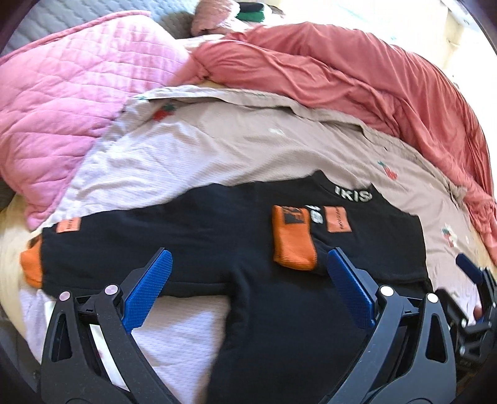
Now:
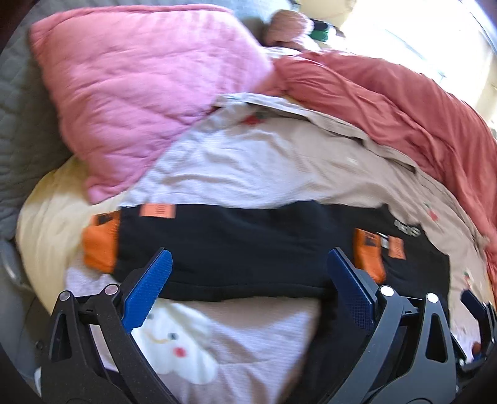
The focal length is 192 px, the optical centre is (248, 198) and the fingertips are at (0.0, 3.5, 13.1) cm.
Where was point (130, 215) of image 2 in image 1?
[49, 234]
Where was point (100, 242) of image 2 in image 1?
[31, 262]
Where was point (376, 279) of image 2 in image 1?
[304, 263]
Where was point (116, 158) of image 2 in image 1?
[40, 186]
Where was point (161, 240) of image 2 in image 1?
[69, 252]
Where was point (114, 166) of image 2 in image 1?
[40, 193]
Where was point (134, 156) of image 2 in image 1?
[54, 180]
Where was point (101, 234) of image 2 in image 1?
[32, 255]
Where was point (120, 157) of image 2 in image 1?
[42, 184]
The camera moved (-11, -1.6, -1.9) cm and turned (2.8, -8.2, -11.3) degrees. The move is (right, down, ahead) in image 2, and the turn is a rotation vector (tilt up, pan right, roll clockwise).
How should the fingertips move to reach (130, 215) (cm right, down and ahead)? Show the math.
In image 1: (49, 234)
Lens distortion: too large to triangulate
Depth by eye ≈ 20.4 cm
Right of the camera ≈ -14.5 cm
Down from the camera ≈ 2.1 cm
From the fingertips = (right, down, depth) - fingertips = (-14.5, 2.1, 20.4) - (0.0, 3.5, 13.1) = (-14.5, -1.4, 7.3) cm
Between the fingers? no
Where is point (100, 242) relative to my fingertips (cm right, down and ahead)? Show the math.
In image 1: (31, 262)
Lens distortion: too large to triangulate
Depth by eye ≈ 16.9 cm
Right of the camera ≈ -17.2 cm
Down from the camera ≈ 5.1 cm
From the fingertips = (right, down, depth) - fingertips = (-17.2, 5.1, 16.9) - (0.0, 3.5, 13.1) = (-17.2, 1.6, 3.8) cm
Between the fingers? no
